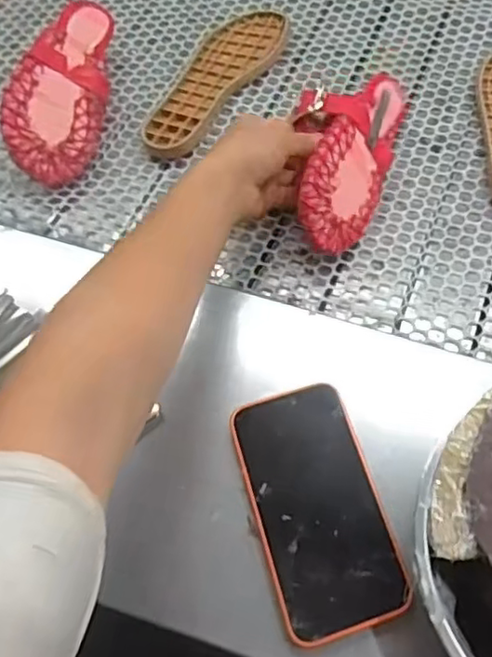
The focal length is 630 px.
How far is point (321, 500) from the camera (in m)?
0.409
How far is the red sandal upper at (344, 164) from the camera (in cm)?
56.2
